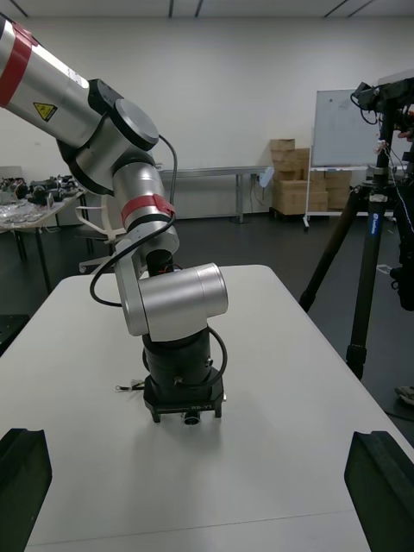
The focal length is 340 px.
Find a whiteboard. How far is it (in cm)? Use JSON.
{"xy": [340, 131], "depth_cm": 401.1}
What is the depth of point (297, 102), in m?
4.434
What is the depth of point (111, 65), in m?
4.128
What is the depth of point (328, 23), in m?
4.132
